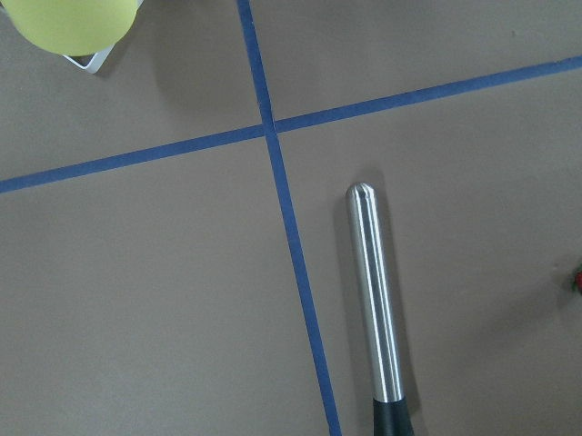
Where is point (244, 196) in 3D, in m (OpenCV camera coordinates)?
(-0.039, -0.019, 0.345)

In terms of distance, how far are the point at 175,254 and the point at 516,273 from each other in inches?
11.06

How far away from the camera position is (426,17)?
33.4 cm

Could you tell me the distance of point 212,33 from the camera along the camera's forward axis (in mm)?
335

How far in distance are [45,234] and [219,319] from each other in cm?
15.9

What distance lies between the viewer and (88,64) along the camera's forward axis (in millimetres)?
326

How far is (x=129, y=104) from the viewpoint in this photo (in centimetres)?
34.0

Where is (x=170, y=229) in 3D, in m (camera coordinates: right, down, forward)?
(-0.099, 0.007, 0.347)

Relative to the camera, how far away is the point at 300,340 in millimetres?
353

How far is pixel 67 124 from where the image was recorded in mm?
341

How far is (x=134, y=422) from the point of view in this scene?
358 mm

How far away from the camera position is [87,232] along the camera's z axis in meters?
0.347

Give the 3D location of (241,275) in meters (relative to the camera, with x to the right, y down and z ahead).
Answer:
(-0.041, 0.046, 0.349)

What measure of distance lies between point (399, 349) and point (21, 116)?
0.363m

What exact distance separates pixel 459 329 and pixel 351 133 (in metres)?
0.185

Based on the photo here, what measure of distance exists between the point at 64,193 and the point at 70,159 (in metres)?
0.028

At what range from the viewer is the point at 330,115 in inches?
13.37

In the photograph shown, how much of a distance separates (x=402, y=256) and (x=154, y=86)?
24.3cm
